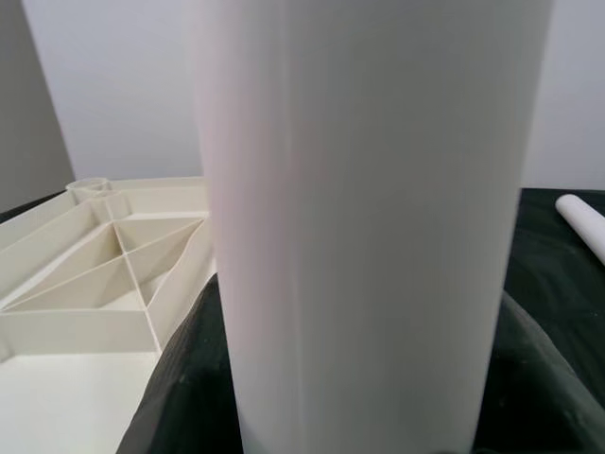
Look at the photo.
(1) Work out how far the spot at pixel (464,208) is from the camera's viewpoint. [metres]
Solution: I'd estimate 0.052 m.
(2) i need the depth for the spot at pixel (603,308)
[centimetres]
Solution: That's 27.5 cm.
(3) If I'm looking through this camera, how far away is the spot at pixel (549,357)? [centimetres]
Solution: 6.3 cm from the camera.
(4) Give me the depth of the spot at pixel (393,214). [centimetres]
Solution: 5.1 cm from the camera.
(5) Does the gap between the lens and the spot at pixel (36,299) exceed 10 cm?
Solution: Yes
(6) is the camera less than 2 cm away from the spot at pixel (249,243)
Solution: No
